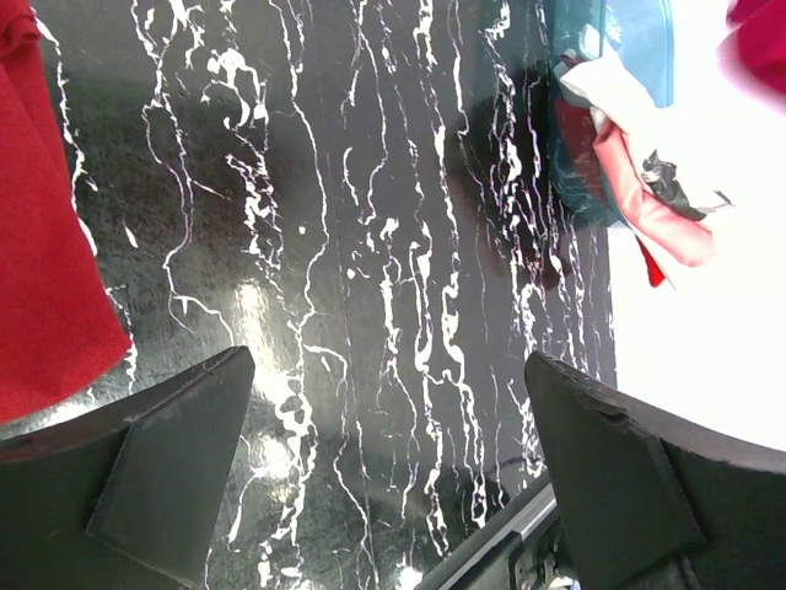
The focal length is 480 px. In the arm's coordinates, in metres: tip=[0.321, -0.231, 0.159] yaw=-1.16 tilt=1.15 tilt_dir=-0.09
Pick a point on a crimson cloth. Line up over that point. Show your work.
Crimson cloth: at (64, 337)
Going straight down, the gripper lands at: (182, 345)
Error right in the image ≈ -0.061 m
Error up in the image ≈ 0.006 m
Image right, in the arm's axes = (cos(yaw), sin(yaw)) = (cos(-1.16), sin(-1.16)) = (0.399, -0.917)
Image up, in the arm's axes = (-sin(yaw), cos(yaw)) = (0.917, 0.399)
Move = error right · image right + error up · image up = -0.061 · (0.399, -0.917) + 0.006 · (0.917, 0.399) = (-0.019, 0.058) m
New position = tip + move = (0.321, -0.231) + (-0.019, 0.058) = (0.302, -0.173) m
Distance to move = √((-0.019)² + 0.058²) = 0.061 m
Lined up to begin with (within 0.02 m)? 0.061 ≥ 0.02, so no
